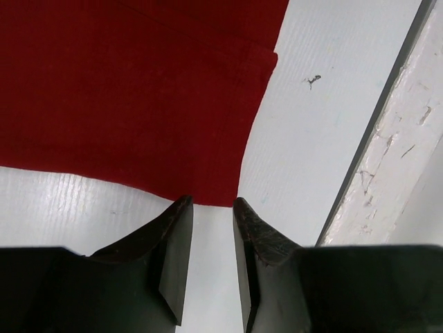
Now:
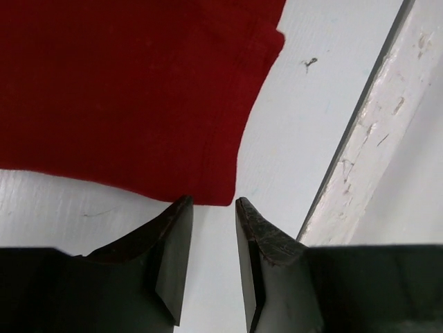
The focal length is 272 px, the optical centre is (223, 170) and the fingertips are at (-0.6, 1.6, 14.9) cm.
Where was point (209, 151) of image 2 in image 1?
[215, 161]
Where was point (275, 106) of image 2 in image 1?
[280, 121]
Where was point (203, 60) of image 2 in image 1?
[205, 84]
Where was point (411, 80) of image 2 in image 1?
[437, 89]
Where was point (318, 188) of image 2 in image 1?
[335, 198]
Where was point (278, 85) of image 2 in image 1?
[281, 102]
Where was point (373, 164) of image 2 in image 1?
[399, 176]
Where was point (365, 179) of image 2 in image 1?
[390, 191]
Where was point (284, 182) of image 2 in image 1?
[296, 192]
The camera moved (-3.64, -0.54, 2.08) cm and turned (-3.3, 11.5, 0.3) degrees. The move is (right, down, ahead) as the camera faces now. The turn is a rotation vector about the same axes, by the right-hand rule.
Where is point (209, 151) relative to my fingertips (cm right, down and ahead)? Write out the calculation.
In image 1: (215, 161)
Lens distortion: small
Corrected for the turn = (215, 161) rotated by (3.3, -11.5, -0.3) degrees = (159, 145)
Parallax in x = 159 - 209 = -50 px
Pixels from centre = 159 - 223 = -64 px
Depth = (focal length · move right - pixels from centre · move ahead) / parallax = (272 · (-3.64) - (-64) · 2.08) / (-50) = (-990.08 - (-133.12)) / (-50) = -856.96 / (-50) = 17.1 cm
Right of the camera = (x - centre x) · depth / focal length = (209 - 223) · 17.1 / 272 = -0.9 cm
Down from the camera = (y - centre y) · depth / focal length = (151 - 170) · 17.1 / 272 = -1.2 cm
From the fingertips = (right, down, depth) - fingertips = (-0.9, -1.2, 17.1) - (-0.6, 1.6, 14.9) = (-0.3, -2.8, 2.2) cm
Between the fingers? no
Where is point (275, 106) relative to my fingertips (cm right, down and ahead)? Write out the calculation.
In image 1: (280, 121)
Lens distortion: small
Corrected for the turn = (280, 121) rotated by (3.3, -11.5, -0.3) degrees = (225, 106)
Parallax in x = 225 - 275 = -50 px
Pixels from centre = 225 - 223 = 2 px
Depth = (focal length · move right - pixels from centre · move ahead) / parallax = (272 · (-3.64) - 2 · 2.08) / (-50) = (-990.08 - 4.16) / (-50) = -994.24 / (-50) = 19.9 cm
Right of the camera = (x - centre x) · depth / focal length = (275 - 223) · 19.9 / 272 = 3.8 cm
Down from the camera = (y - centre y) · depth / focal length = (106 - 170) · 19.9 / 272 = -4.7 cm
From the fingertips = (right, down, depth) - fingertips = (3.8, -4.7, 19.9) - (-0.6, 1.6, 14.9) = (4.4, -6.3, 5.0) cm
Between the fingers? no
